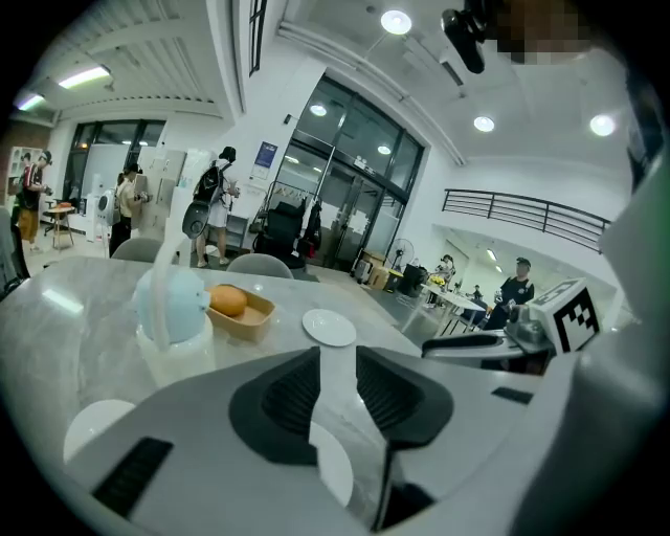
The z-distance from the camera to the surface at column 276, row 239 is 2.06m.
The z-distance from the camera to the surface at column 204, row 326 is 0.13m.
The z-distance from the camera to the surface at column 305, row 299 is 0.53m.
The z-distance from the camera to the surface at column 272, row 147 is 2.27m.
The z-distance from the camera to the surface at column 308, row 164 is 2.85m.
The z-distance from the camera to the surface at column 300, row 200 is 2.80m.
Along the camera's viewing axis, the surface at column 431, row 220 is 4.30m out.
